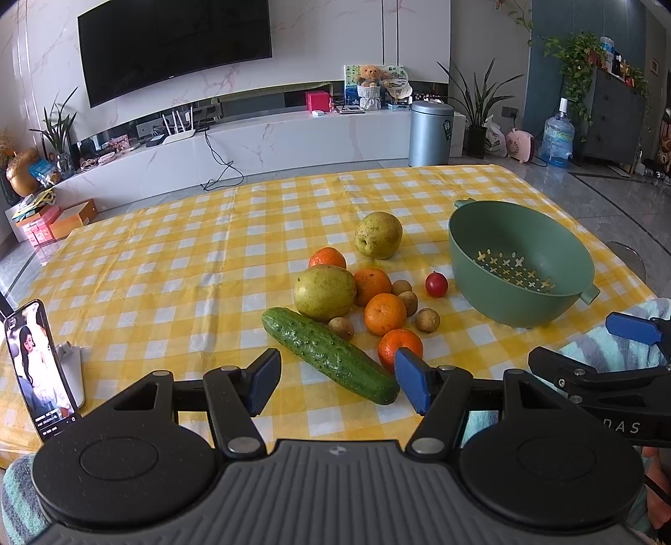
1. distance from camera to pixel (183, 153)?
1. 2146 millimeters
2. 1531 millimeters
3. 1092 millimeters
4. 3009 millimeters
2
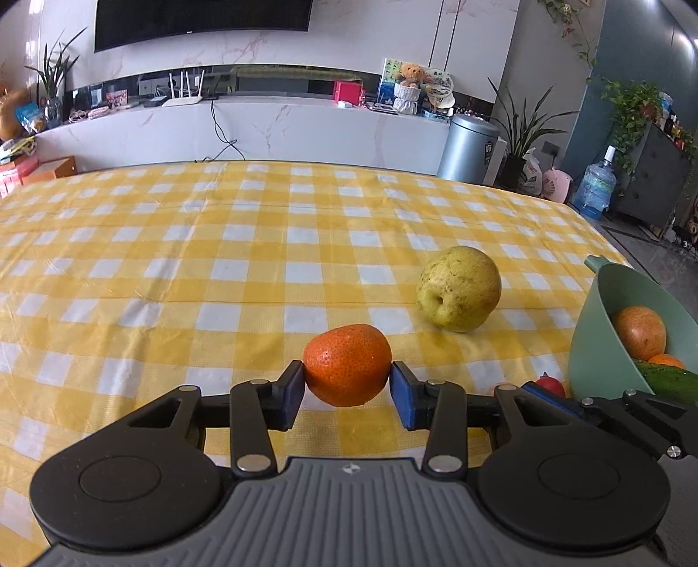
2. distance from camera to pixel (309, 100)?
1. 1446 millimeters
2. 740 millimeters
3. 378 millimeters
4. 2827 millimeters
1
